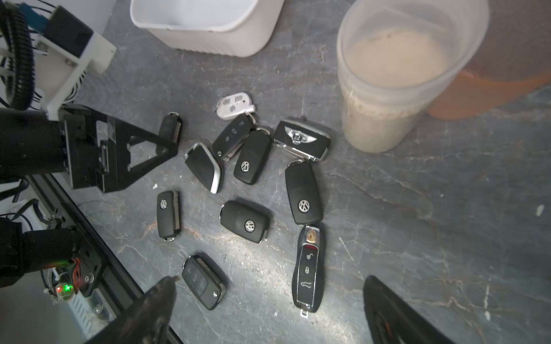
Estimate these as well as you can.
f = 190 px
(1) Is it true that the translucent cup is anywhere but the right half of the image?
Solution: no
(2) Should the gripper head right in the camera's view if it wants to get sideways closer to the translucent cup?
Solution: yes
(3) Which is nearer to bumping into the bottom border of the picture: the translucent cup or the black key at (x=257, y=146)?
Solution: the black key
